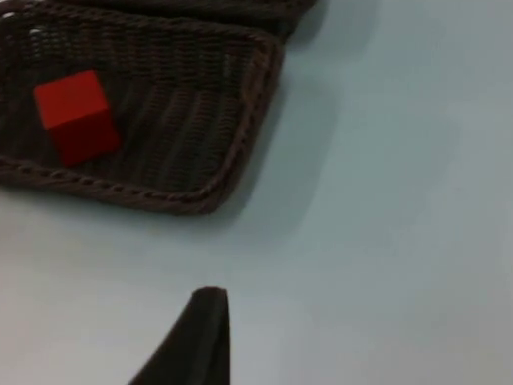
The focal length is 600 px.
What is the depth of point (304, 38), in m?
0.610
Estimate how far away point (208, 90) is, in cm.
54.8
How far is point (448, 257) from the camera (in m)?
0.438
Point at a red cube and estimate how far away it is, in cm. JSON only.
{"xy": [76, 116], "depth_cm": 47.1}
